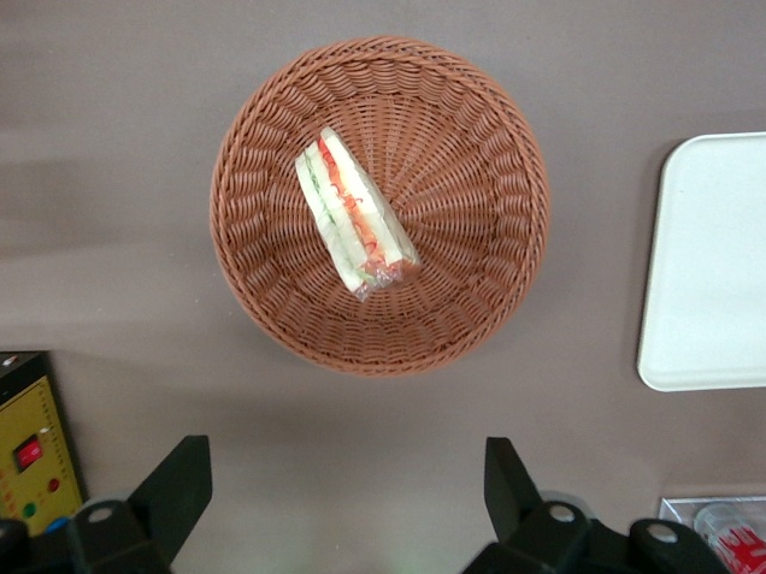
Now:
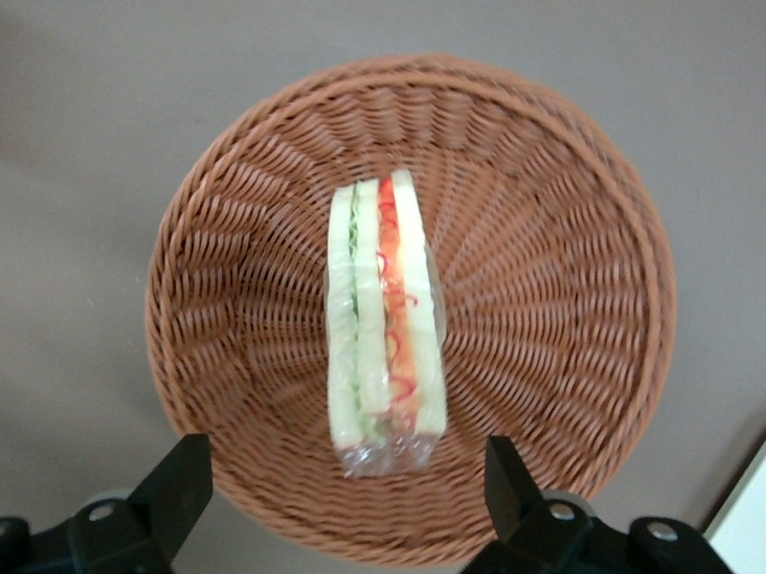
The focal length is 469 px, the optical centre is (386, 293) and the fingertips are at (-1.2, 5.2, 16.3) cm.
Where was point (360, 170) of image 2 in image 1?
[304, 140]
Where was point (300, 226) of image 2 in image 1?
[287, 193]
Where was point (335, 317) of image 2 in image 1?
[323, 229]
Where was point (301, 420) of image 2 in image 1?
[350, 309]
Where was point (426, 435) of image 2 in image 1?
[394, 263]
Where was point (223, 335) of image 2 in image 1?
[278, 280]
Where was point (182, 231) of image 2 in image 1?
[224, 229]
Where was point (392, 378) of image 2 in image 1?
[365, 245]
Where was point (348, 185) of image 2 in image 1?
[301, 154]
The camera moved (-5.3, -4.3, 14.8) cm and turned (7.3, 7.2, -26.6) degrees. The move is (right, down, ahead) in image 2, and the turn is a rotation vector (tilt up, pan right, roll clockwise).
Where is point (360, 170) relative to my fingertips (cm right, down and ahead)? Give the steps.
In image 1: (304, 140)
Lens distortion: small
With the camera's turn undone = (304, 140) rotated by (-7.3, -7.2, 26.6) degrees = (311, 166)
Parallax in x = 311 − 360 = -49 px
Pixels from centre = 311 − 386 = -75 px
Depth = (focal length × move right − pixels from centre × move ahead) ÷ parallax = (469 × (-5.3) − (-75) × 14.8) ÷ (-49) = (-2485.7 − (-1110)) ÷ (-49) = -1375.7 ÷ (-49) = 28.1 cm
Right of the camera = (x − centre x) × depth ÷ focal length = (360 − 386) × 28.1 ÷ 469 = -1.6 cm
Down from the camera = (y − centre y) × depth ÷ focal length = (170 − 293) × 28.1 ÷ 469 = -7.4 cm
From the fingertips = (right, down, depth) − fingertips = (-1.6, -7.4, 28.1) − (-1.2, 5.2, 16.3) = (-0.4, -12.6, 11.8) cm
Between the fingers? no
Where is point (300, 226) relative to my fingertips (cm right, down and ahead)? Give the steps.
In image 1: (287, 193)
Lens distortion: small
With the camera's turn undone = (287, 193) rotated by (-7.3, -7.2, 26.6) degrees = (272, 203)
Parallax in x = 272 − 300 = -28 px
Pixels from centre = 272 − 386 = -114 px
Depth = (focal length × move right − pixels from centre × move ahead) ÷ parallax = (469 × (-5.3) − (-114) × 14.8) ÷ (-28) = (-2485.7 − (-1687.2)) ÷ (-28) = -798.5 ÷ (-28) = 28.5 cm
Right of the camera = (x − centre x) × depth ÷ focal length = (300 − 386) × 28.5 ÷ 469 = -5.2 cm
Down from the camera = (y − centre y) × depth ÷ focal length = (226 − 293) × 28.5 ÷ 469 = -4.1 cm
From the fingertips = (right, down, depth) − fingertips = (-5.2, -4.1, 28.5) − (-1.2, 5.2, 16.3) = (-4.0, -9.3, 12.2) cm
Between the fingers? no
